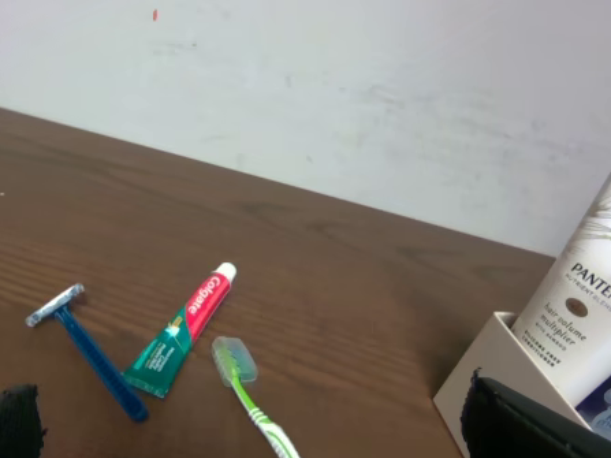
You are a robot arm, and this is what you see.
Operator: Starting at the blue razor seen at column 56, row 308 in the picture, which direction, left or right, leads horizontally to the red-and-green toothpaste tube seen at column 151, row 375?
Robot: right
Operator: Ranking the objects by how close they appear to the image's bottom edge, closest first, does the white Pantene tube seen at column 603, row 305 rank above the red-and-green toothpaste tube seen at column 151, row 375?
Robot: no
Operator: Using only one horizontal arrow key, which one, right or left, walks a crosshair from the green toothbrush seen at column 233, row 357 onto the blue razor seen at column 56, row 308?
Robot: left
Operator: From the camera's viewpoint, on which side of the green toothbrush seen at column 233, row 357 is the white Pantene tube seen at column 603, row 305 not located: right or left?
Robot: left
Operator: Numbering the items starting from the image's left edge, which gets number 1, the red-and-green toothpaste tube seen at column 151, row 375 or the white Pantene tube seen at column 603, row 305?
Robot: the red-and-green toothpaste tube
